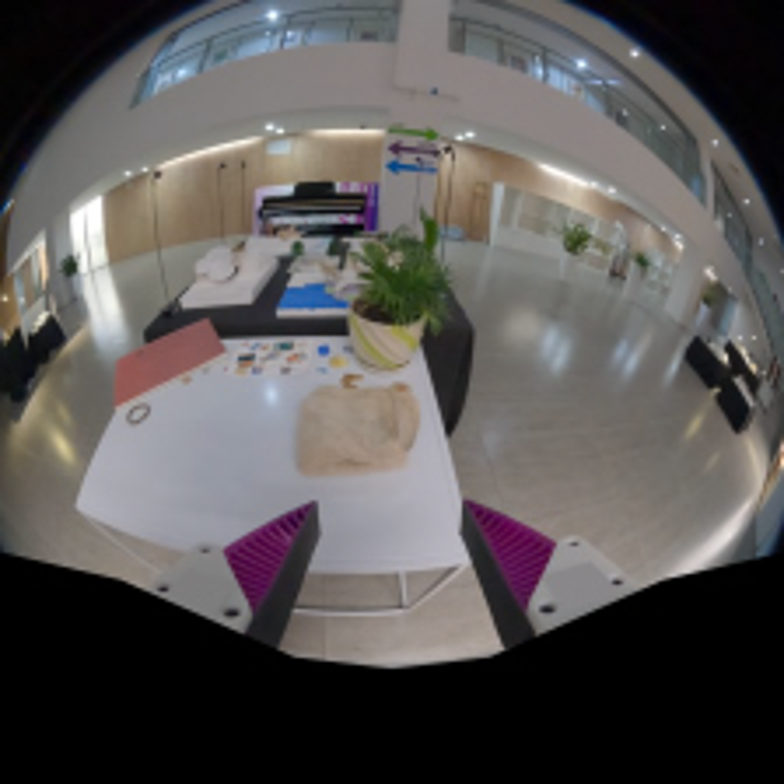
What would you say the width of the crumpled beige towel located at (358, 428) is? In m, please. Somewhere near 0.234 meters.
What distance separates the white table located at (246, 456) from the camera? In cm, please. 51.7 centimeters, roughly.
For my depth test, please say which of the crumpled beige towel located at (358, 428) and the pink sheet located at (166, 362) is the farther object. The pink sheet is the farther one.
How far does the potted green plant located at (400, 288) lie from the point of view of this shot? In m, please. Roughly 0.595 meters.
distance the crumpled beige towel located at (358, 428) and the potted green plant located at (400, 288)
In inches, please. approx 11.4 inches
